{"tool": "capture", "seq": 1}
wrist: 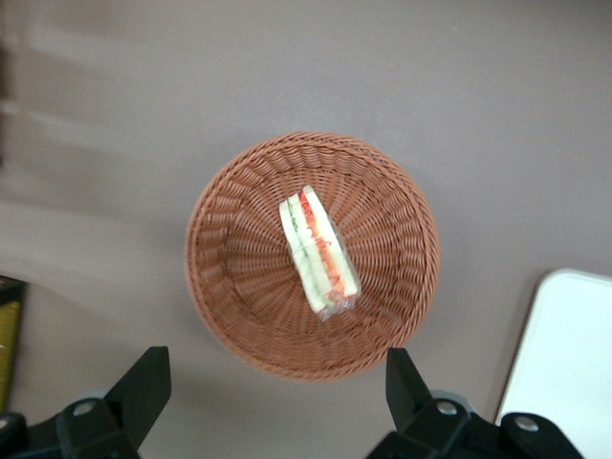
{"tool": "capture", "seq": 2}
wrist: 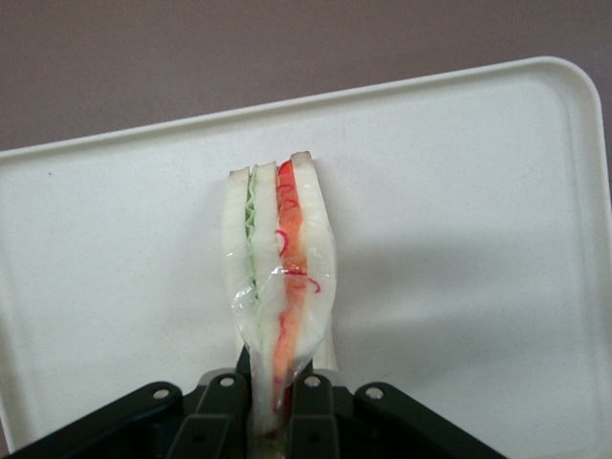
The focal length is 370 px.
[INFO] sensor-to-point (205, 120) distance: 0.22 meters
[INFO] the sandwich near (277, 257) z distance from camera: 0.15 meters
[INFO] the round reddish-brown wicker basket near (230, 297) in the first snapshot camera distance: 0.47 meters
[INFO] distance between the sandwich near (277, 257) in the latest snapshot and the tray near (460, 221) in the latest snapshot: 0.13 meters
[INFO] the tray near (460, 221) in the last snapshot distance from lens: 0.23 meters
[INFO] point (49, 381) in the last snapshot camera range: 0.23 meters
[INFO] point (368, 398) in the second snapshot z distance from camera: 0.11 meters
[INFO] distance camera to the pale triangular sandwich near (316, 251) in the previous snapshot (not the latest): 0.38 meters
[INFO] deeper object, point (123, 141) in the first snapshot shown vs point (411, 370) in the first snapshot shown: Point (123, 141) in the first snapshot shown
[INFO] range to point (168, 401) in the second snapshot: 0.11 meters
